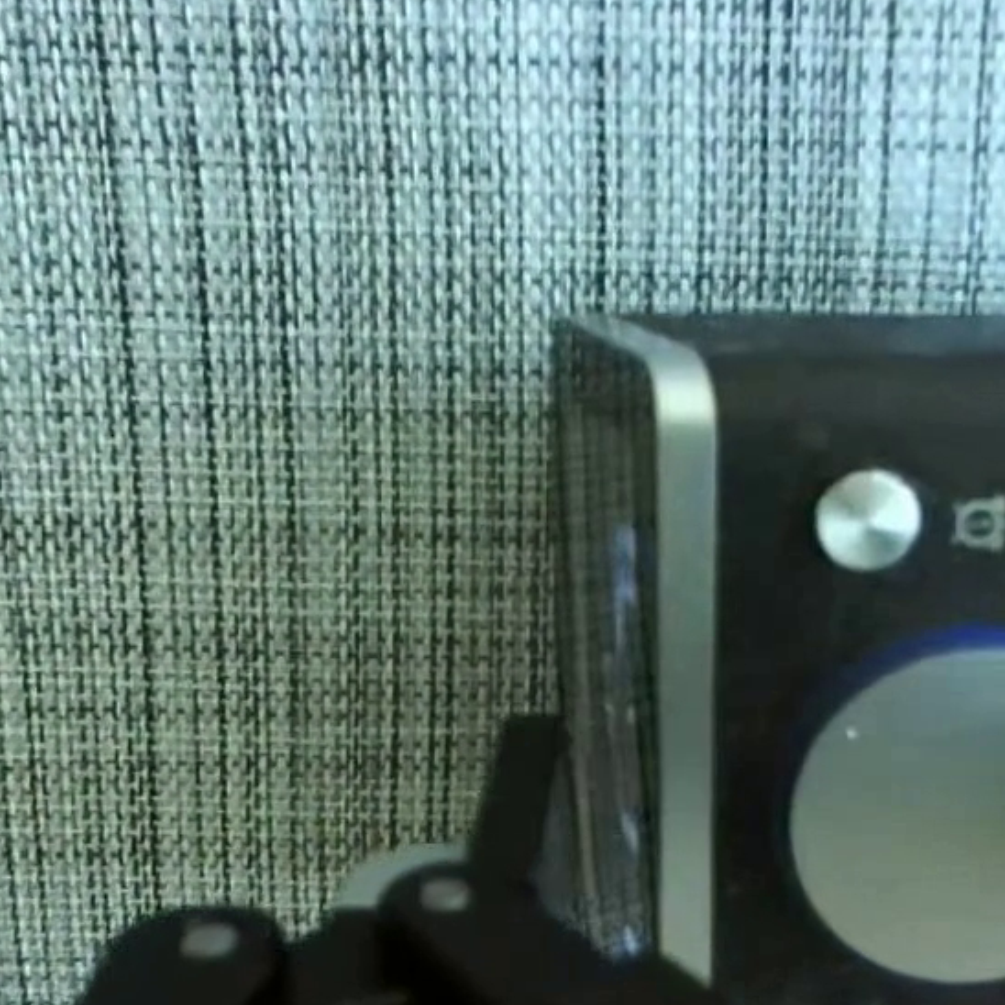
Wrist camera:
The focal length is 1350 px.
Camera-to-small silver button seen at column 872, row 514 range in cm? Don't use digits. Thirteen centimetres
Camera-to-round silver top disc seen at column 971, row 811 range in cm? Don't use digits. Fourteen centimetres
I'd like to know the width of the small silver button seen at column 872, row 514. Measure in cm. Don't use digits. One centimetre
